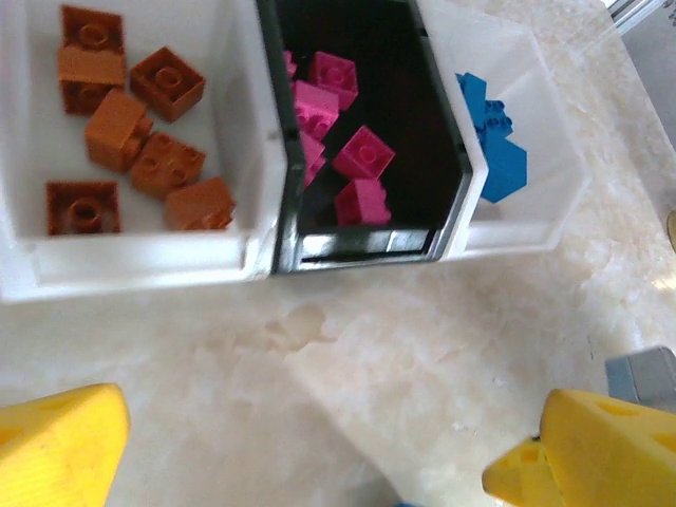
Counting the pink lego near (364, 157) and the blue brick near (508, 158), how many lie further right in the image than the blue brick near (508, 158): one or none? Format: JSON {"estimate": "none"}
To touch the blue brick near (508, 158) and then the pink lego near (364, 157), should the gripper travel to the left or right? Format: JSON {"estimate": "left"}
